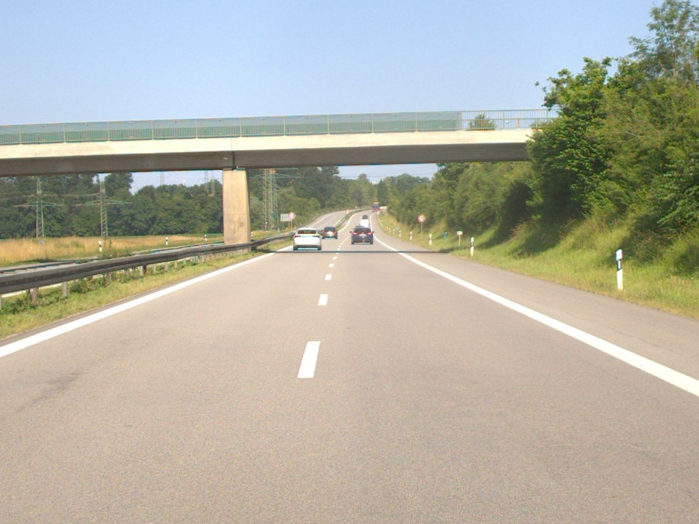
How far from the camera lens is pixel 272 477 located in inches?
455

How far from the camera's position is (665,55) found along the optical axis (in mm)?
69786

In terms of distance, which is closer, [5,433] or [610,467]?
[610,467]

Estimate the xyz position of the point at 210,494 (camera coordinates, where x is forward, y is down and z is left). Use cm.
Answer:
(1081, 129, 77)

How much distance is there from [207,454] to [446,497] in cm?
248

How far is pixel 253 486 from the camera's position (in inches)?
439

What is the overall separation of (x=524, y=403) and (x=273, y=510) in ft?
20.6

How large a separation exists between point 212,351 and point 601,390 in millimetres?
6725

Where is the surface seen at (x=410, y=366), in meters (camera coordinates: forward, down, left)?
(20.34, 1.09, -0.63)

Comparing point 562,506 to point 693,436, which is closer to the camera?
point 562,506

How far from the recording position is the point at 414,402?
1639 centimetres

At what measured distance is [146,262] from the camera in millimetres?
49619

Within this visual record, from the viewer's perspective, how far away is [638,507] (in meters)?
10.3

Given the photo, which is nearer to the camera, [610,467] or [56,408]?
[610,467]

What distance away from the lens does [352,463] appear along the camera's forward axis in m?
12.3

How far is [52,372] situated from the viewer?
777 inches

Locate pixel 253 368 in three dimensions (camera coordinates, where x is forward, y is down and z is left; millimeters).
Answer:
(19840, 1084, 977)

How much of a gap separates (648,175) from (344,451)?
195 feet

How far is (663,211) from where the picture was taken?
66.2m

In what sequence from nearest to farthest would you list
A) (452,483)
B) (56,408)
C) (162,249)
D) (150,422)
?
1. (452,483)
2. (150,422)
3. (56,408)
4. (162,249)

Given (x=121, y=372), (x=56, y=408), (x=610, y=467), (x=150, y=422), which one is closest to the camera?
(x=610, y=467)

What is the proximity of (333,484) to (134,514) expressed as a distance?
1.59 m

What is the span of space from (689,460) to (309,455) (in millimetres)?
2458
